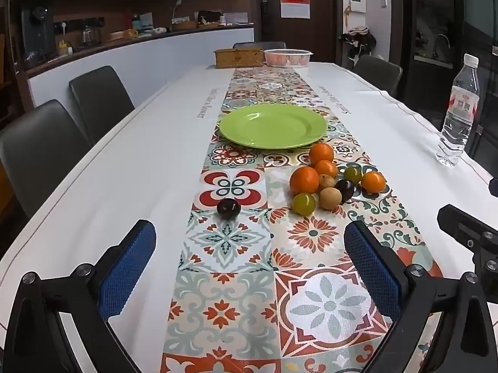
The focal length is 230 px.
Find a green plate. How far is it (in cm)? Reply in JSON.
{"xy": [262, 126], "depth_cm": 48.6}
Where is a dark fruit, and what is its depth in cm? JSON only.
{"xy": [228, 208], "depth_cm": 26.5}
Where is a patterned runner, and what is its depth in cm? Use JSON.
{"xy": [272, 306], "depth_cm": 17.6}
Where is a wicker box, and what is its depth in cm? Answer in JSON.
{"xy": [226, 58], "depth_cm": 114.4}
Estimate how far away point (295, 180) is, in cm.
29.0
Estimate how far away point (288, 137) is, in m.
0.440
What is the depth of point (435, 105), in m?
1.878
